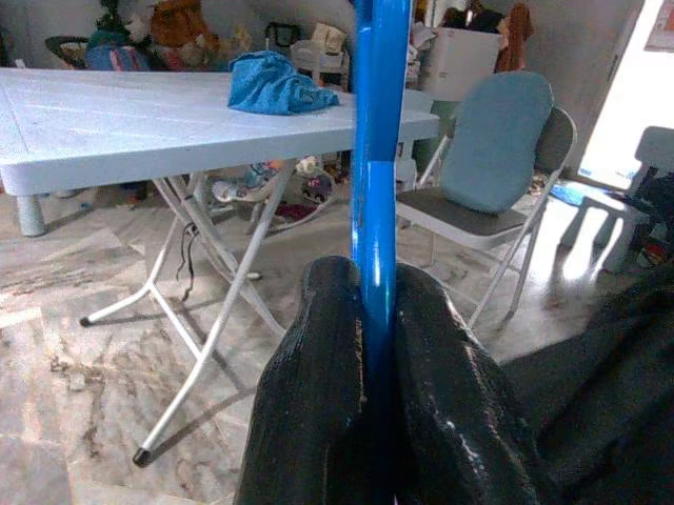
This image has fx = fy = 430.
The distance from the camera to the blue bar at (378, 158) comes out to 3.2 in.
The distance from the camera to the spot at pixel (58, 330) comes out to 48.2 in.
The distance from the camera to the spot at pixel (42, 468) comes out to 34.5 in.
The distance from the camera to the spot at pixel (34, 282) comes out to 55.5 in.
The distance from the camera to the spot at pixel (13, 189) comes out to 19.1 in.
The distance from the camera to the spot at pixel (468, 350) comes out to 2.5 in.
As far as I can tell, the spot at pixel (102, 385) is 42.2 in from the camera.
